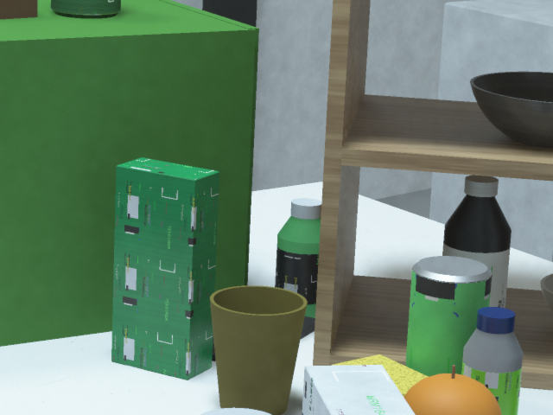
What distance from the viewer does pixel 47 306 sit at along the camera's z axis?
1.612 metres

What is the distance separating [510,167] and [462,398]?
0.258 metres

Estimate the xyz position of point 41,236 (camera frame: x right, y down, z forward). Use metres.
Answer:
(-0.210, 0.026, 1.591)

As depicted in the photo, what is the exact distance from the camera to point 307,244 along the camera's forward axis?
1694mm

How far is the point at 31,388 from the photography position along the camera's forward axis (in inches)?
59.04

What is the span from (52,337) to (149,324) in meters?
0.124

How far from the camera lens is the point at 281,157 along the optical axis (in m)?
5.426

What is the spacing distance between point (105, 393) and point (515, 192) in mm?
1904

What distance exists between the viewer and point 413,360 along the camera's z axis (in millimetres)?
1483

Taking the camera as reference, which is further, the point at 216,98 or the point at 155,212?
the point at 216,98

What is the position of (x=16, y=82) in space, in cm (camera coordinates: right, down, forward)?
(-22.5, -10.8, 154.3)

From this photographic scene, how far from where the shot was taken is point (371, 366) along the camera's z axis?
1.371 metres

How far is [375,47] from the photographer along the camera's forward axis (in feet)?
18.425

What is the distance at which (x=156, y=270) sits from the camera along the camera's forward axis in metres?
1.528

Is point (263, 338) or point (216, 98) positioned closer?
point (263, 338)

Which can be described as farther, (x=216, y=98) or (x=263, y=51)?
(x=263, y=51)

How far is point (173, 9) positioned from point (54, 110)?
233 millimetres
